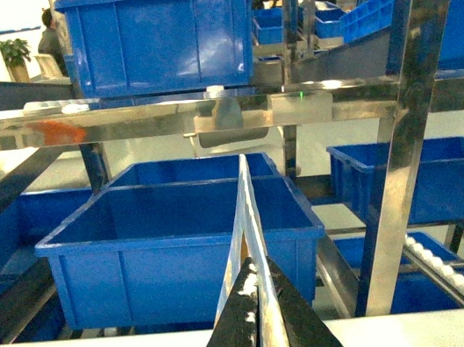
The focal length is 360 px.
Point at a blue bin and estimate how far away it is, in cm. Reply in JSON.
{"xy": [176, 38], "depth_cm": 62.7}
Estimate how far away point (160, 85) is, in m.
0.66
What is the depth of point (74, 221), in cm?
69.0
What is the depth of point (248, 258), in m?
0.09
